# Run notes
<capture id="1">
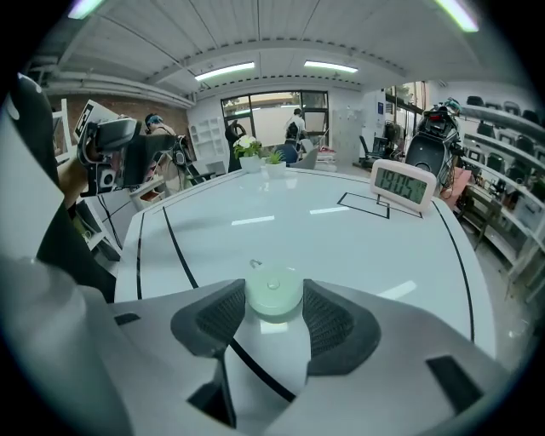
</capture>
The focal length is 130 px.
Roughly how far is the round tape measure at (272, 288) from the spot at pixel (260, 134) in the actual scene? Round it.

Just about 190in.

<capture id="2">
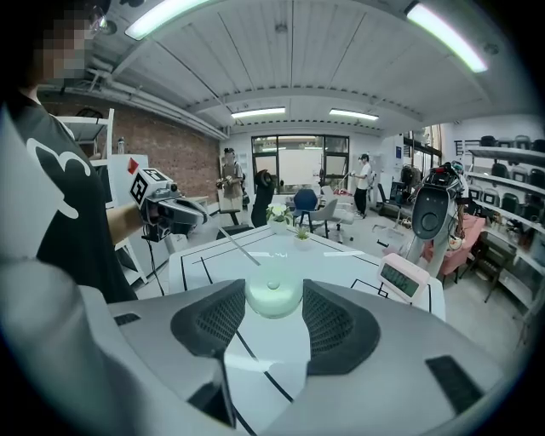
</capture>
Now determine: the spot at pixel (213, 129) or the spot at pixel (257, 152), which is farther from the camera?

The spot at pixel (257, 152) is farther.

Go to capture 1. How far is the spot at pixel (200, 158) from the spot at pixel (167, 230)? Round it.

Close to 175in.

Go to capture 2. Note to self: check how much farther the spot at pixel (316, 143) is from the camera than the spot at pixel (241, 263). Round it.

by 144in

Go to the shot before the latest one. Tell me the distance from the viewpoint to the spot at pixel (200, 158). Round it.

Estimated at 143in.

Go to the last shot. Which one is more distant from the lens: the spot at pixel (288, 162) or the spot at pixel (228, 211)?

The spot at pixel (288, 162), it's more distant.

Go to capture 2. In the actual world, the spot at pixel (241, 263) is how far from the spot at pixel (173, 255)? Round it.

Close to 12in.

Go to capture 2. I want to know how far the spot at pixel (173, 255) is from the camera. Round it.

Roughly 18in.

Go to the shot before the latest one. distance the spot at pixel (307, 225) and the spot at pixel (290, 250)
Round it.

roughly 2in

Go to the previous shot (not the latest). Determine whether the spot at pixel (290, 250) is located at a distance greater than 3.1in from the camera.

Yes

